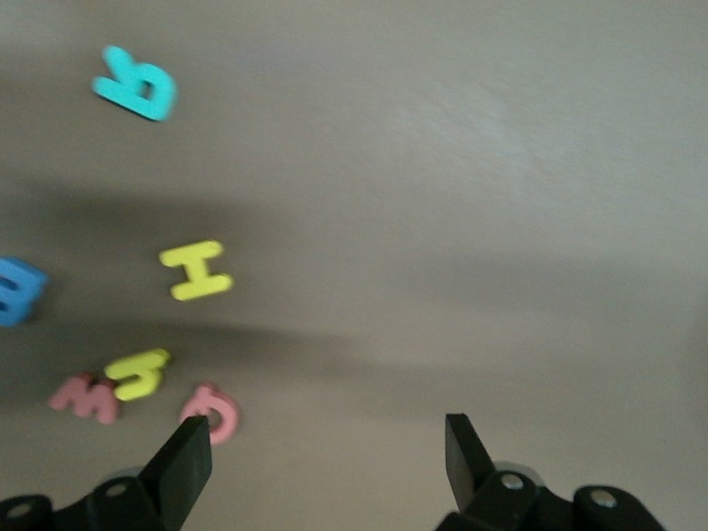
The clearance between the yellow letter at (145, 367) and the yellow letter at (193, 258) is 1.3 in.
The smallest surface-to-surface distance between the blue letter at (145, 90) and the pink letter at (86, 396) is 5.9 in.
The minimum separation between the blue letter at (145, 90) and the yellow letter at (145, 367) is 5.0 in.
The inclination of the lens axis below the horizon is 77 degrees.
